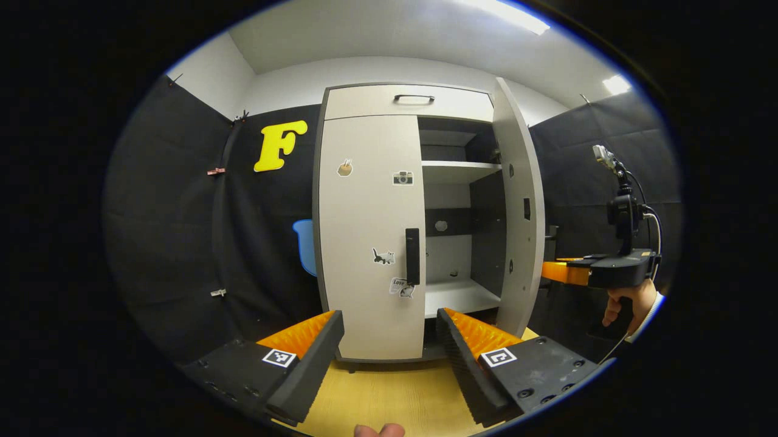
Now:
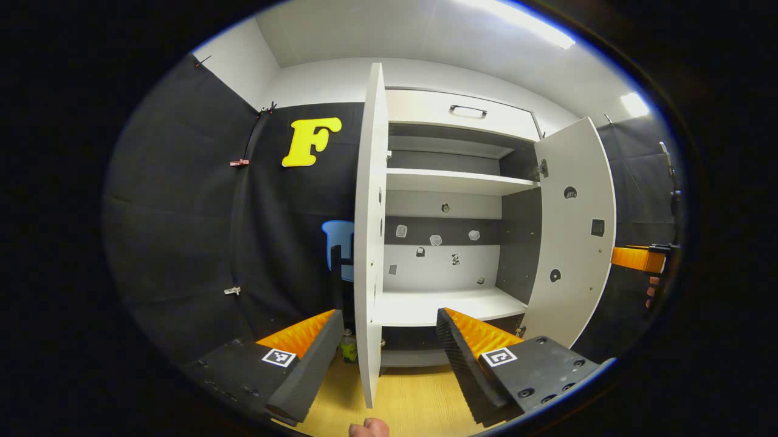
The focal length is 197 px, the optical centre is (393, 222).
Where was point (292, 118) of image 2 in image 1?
[262, 124]
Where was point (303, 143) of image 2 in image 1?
[272, 148]
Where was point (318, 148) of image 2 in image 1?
[286, 151]
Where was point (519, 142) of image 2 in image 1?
[476, 125]
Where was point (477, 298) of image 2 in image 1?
[451, 292]
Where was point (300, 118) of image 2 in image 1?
[269, 124]
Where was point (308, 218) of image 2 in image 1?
[280, 219]
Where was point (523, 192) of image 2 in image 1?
[487, 176]
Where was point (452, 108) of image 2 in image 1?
[397, 98]
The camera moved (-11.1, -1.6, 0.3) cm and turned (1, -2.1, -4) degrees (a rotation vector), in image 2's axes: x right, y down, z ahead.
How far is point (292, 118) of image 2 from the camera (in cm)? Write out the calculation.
Match in image 1: (262, 124)
Lens distortion: too large to triangulate
Estimated depth ≈ 80.7 cm
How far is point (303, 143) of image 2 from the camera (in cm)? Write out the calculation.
Match in image 1: (272, 148)
Lens distortion: too large to triangulate
Estimated depth ≈ 81.1 cm
